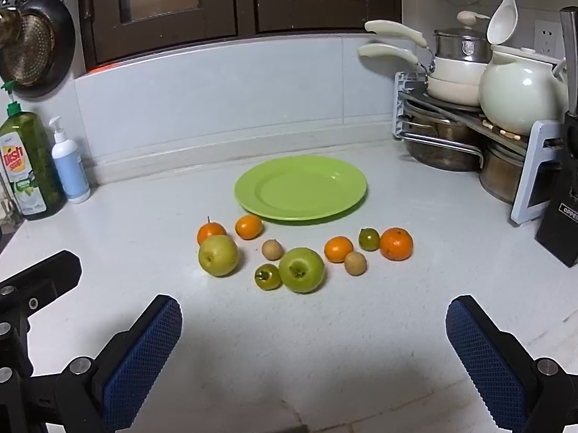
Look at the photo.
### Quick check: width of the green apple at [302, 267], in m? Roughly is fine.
roughly 0.05 m

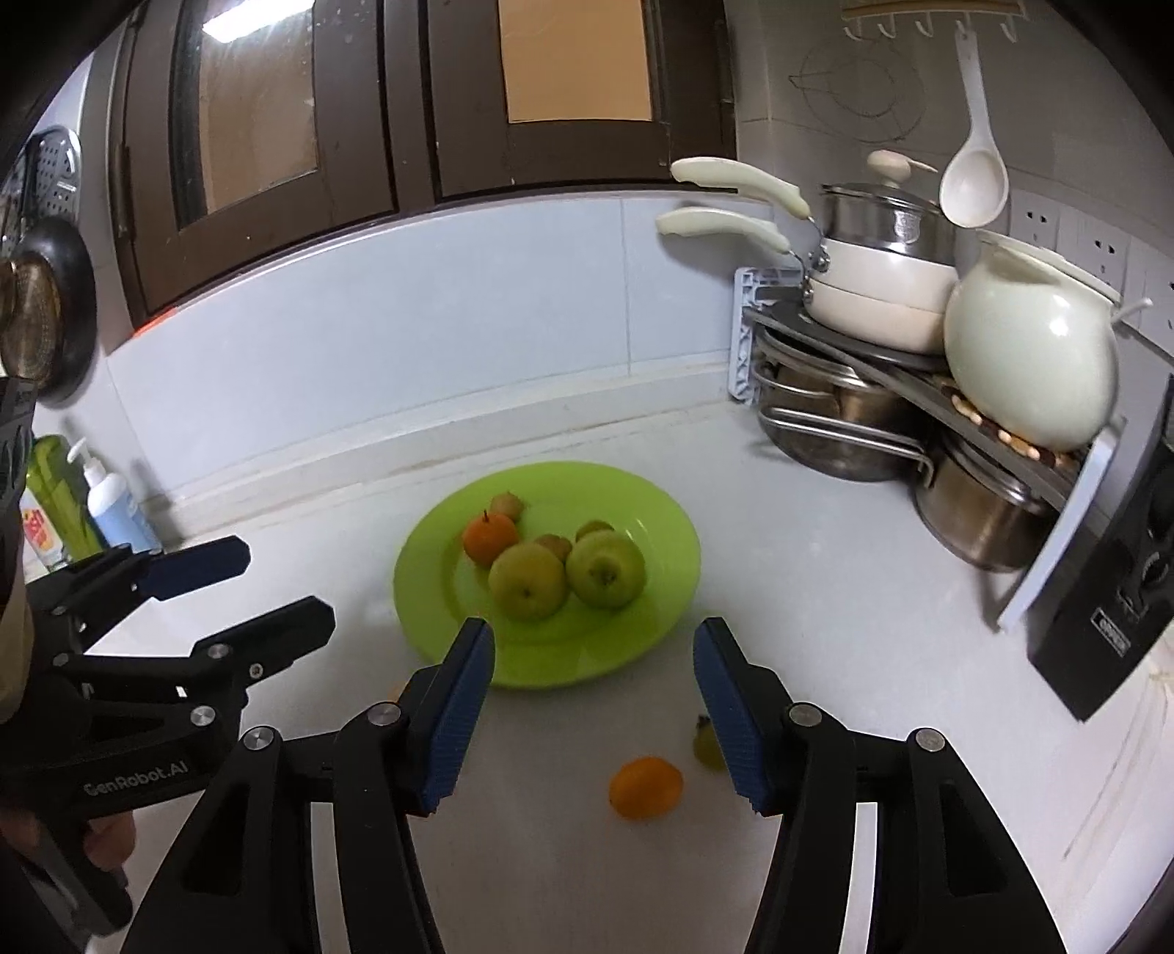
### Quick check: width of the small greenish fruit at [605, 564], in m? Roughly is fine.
roughly 0.05 m

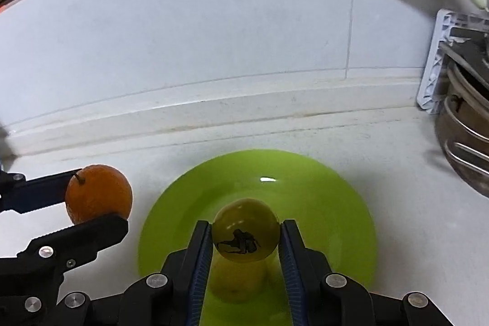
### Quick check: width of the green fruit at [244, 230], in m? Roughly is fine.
roughly 0.03 m

